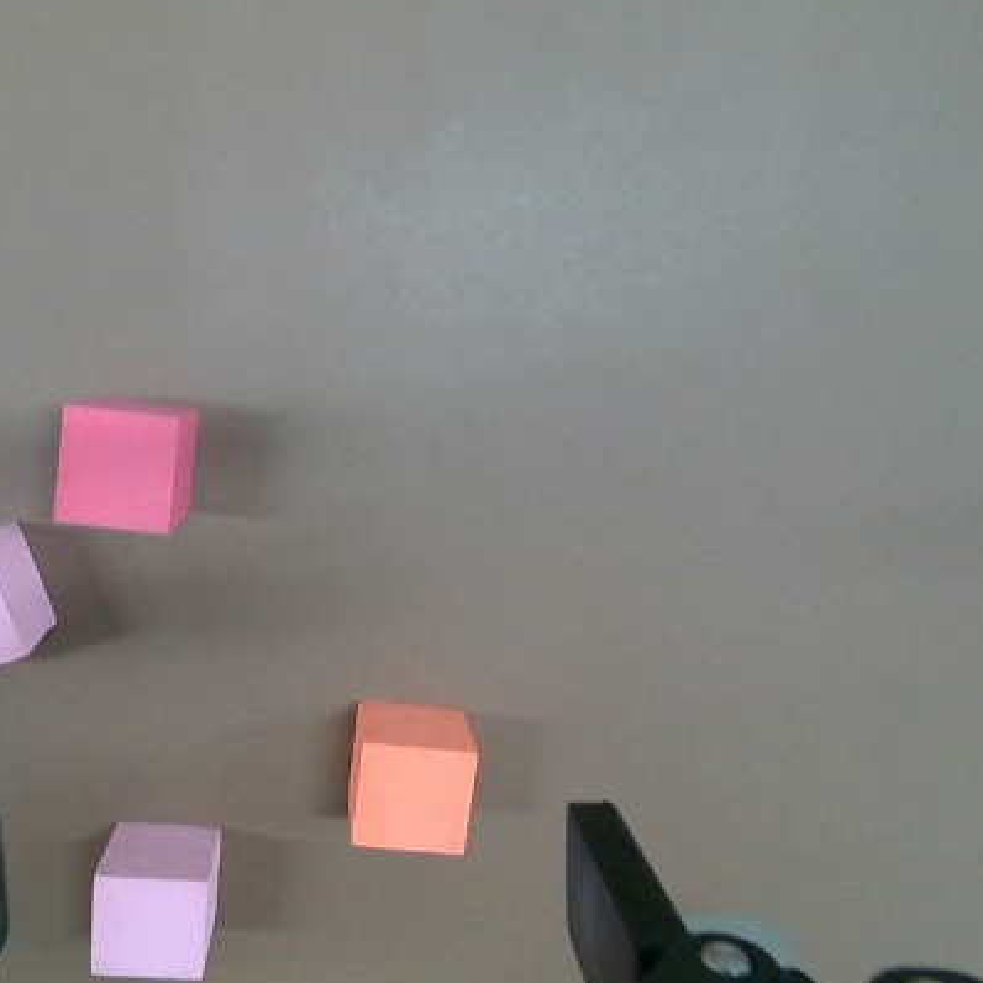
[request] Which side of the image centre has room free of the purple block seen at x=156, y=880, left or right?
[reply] right
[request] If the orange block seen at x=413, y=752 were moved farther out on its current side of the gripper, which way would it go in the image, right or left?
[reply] right
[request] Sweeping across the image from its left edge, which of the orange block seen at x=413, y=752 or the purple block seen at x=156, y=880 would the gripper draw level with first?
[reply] the purple block
